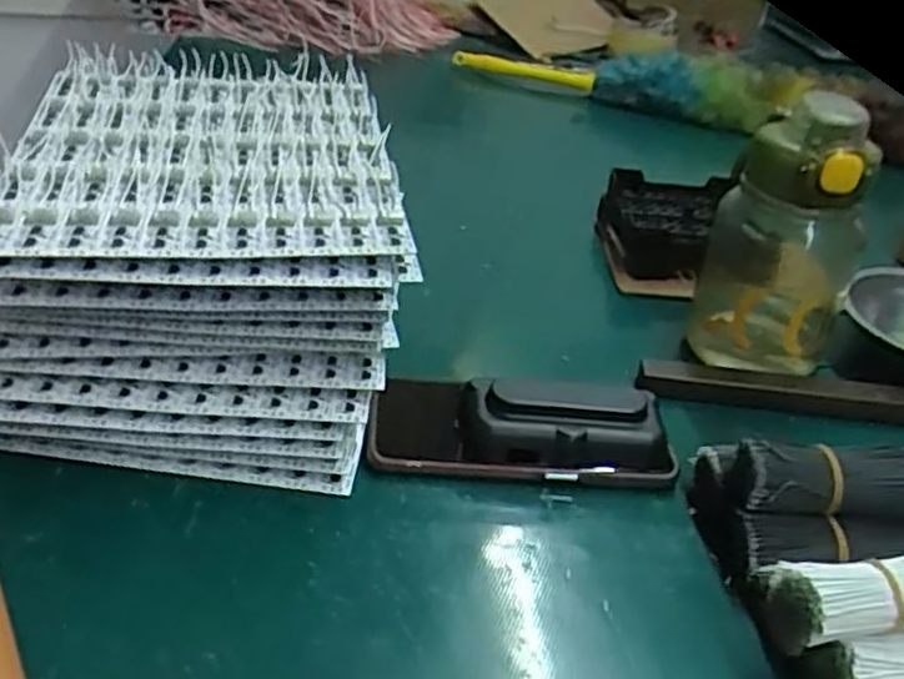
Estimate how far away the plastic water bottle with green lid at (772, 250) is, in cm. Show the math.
Edge pixels: (825, 91), (752, 372)
Actual size ~ 18.2 cm
Size in pixels = sqrt((825 - 752)**2 + (372 - 91)**2) = 290 px
Focal length ~ 820 px
Distance = focal length * actual size / size in pixels = 820 * 18.2 / 290 = 51.5 cm
